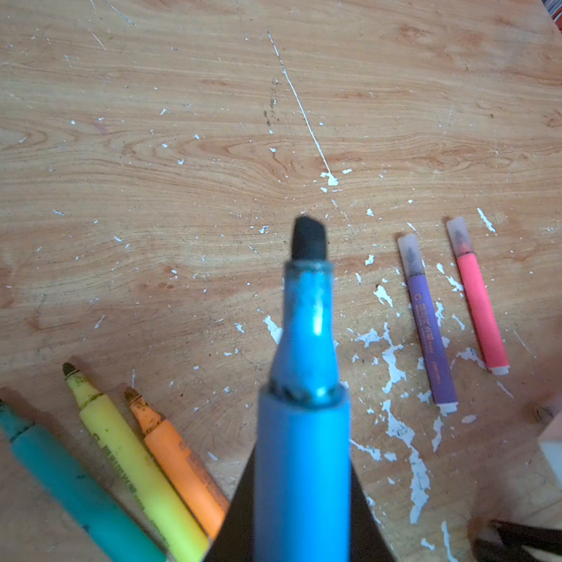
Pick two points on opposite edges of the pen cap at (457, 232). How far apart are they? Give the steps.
Actual span ≈ 3.3 cm
Endpoints: (453, 219), (465, 254)
Apparent span = √((465 - 453)² + (254 - 219)²) = 37 px
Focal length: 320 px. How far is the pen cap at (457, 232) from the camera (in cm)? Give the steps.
Depth = focal length × actual span / apparent span = 320 × 3.3 / 37 = 28.5 cm
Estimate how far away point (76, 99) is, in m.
0.238
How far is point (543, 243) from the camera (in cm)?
34.3
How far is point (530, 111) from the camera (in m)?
0.432
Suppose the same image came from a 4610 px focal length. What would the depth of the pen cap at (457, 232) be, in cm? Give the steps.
Depth = focal length × actual span / apparent span = 4610 × 3.3 / 37 = 411.2 cm
